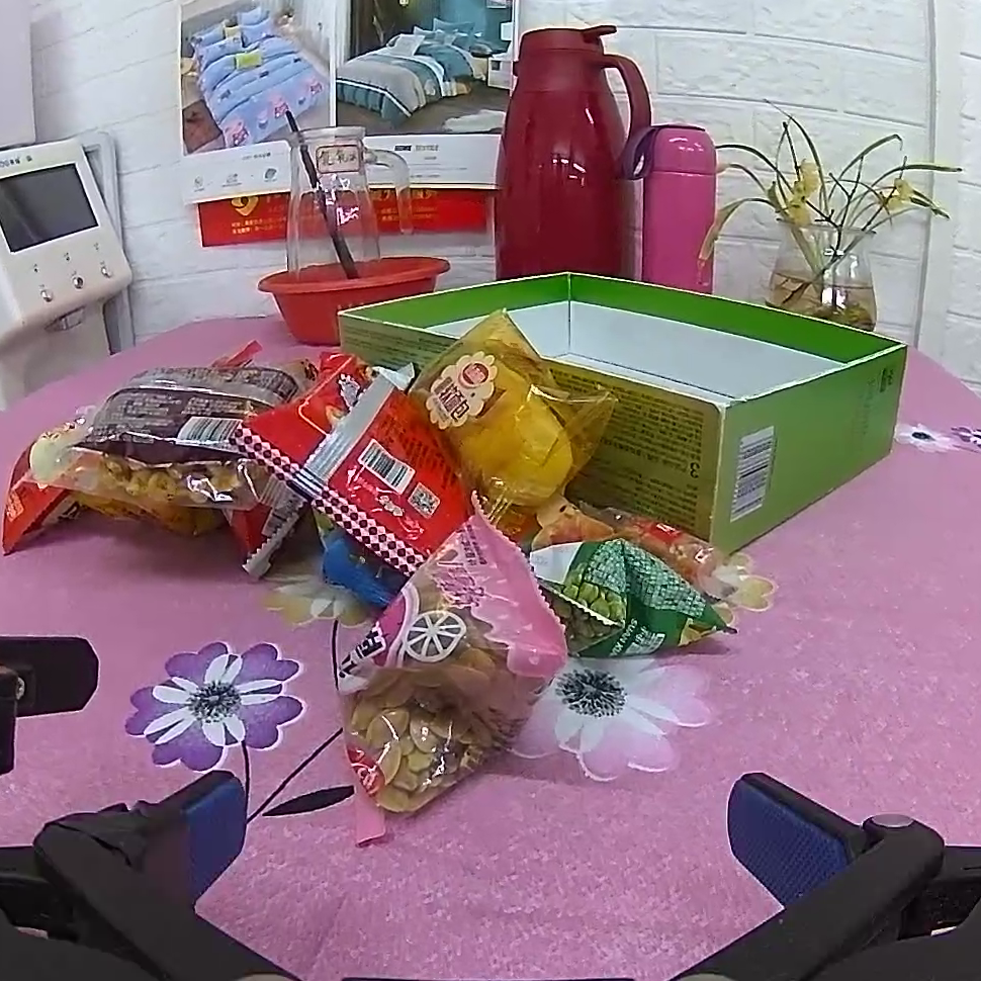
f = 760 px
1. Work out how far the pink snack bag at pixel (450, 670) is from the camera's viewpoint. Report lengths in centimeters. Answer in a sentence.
The camera sees the pink snack bag at pixel (450, 670) at a depth of 18.2 centimeters.
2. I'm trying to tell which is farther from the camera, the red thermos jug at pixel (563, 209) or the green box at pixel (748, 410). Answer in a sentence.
Depth comparison of the red thermos jug at pixel (563, 209) and the green box at pixel (748, 410): the farther is the red thermos jug.
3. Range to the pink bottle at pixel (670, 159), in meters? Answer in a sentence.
The pink bottle at pixel (670, 159) lies at roughly 0.537 meters from the camera.
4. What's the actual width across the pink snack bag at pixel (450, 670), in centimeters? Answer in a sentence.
The pink snack bag at pixel (450, 670) is roughly 6.9 centimeters across.
